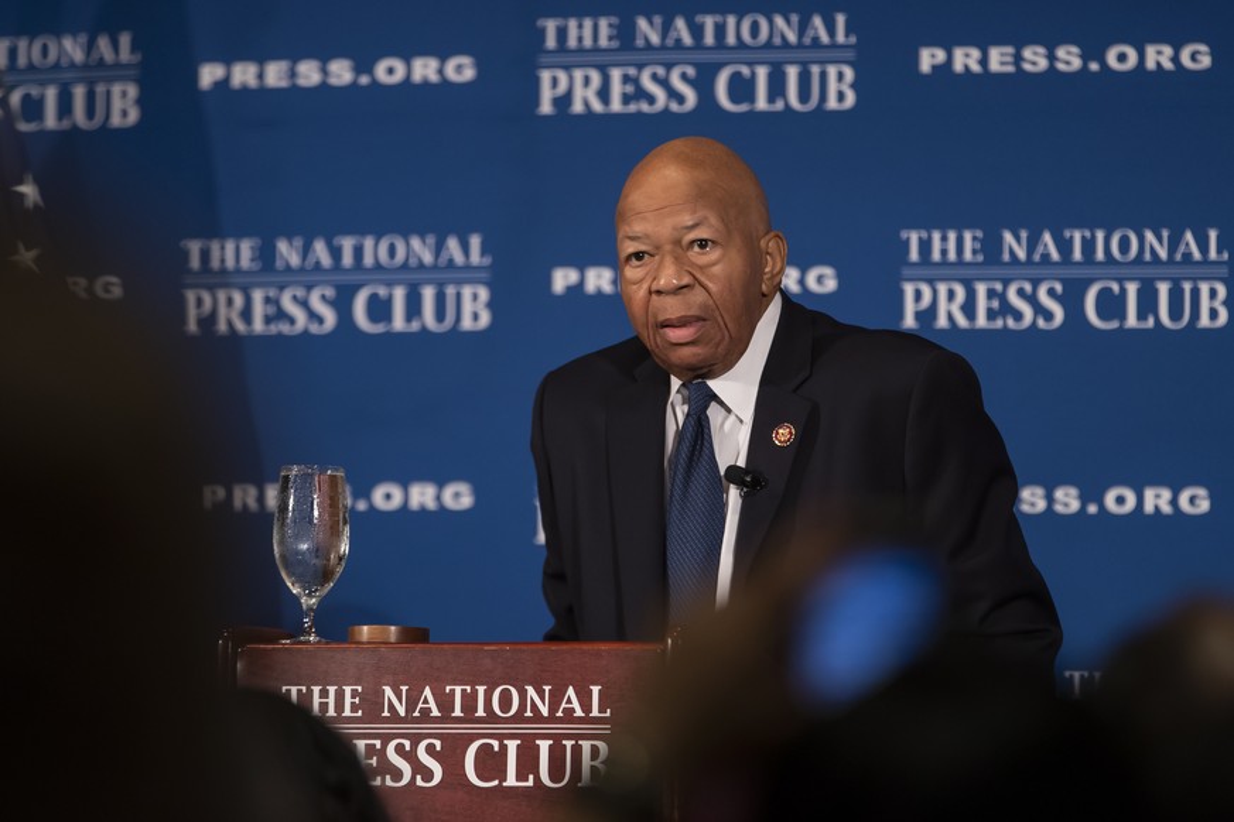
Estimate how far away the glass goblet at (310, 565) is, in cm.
768.3
